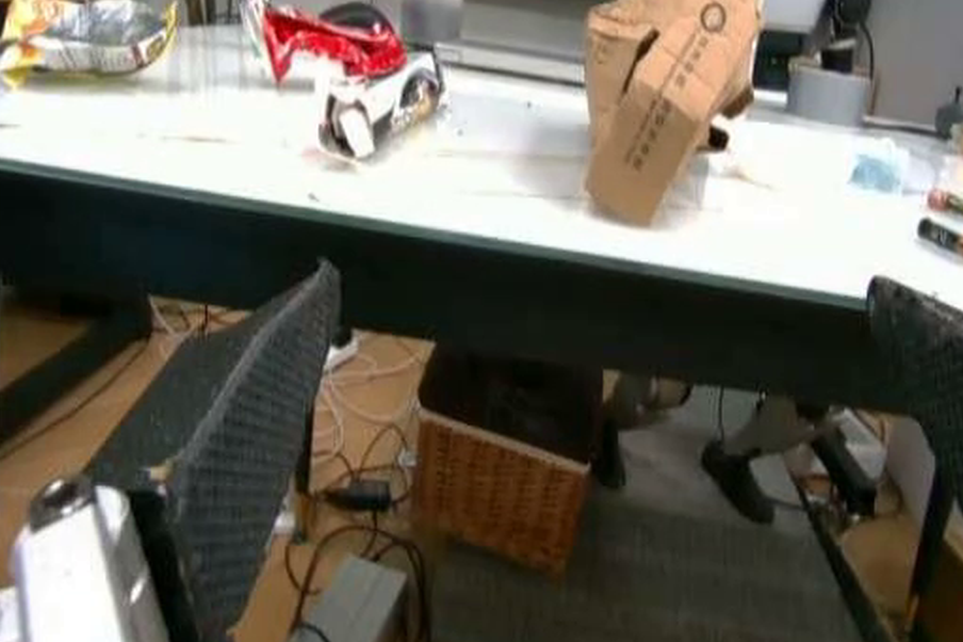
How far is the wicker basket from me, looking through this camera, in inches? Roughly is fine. The camera sees the wicker basket at a depth of 42 in.
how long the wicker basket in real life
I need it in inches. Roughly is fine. The true length of the wicker basket, not its pixel size, is 12 in.
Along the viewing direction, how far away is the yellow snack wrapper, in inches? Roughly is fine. The yellow snack wrapper has a depth from the camera of 15 in.
